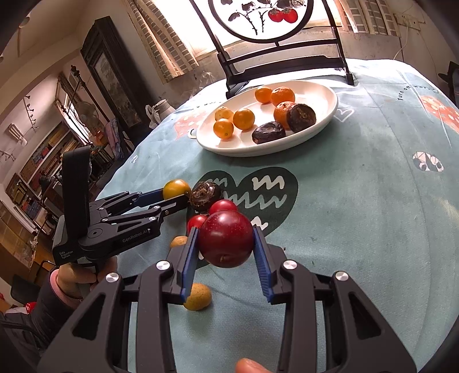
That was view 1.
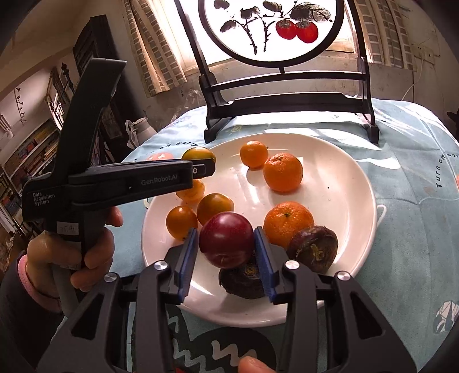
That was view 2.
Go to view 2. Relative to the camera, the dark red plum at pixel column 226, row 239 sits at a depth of 10.0 centimetres.
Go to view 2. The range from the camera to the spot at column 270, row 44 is 24.8 centimetres.
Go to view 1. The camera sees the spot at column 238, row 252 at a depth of 10.2 centimetres.
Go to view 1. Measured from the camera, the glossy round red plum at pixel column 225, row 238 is 10.2 centimetres away.
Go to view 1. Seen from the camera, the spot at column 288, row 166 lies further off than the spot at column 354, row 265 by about 10.2 centimetres.
